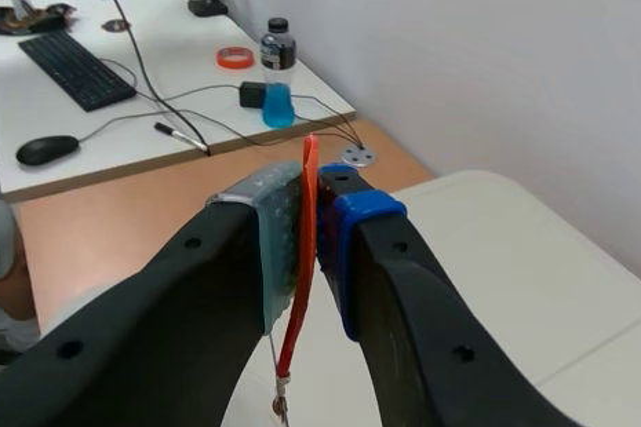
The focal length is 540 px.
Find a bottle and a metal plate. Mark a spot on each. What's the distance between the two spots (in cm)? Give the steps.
Bottle: at (279, 44), depth ≈ 102.3 cm
Metal plate: at (367, 154), depth ≈ 108.7 cm
Offset across the image ≈ 26.6 cm
Depth offset = 108.7 - 102.3 = 6.4 cm
Distance = √(offset across the image² + depth offset²) = √(26.6² + 6.4²) = 27.4 cm
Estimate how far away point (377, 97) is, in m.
1.14
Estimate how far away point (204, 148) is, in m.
1.04
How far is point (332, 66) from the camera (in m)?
1.26
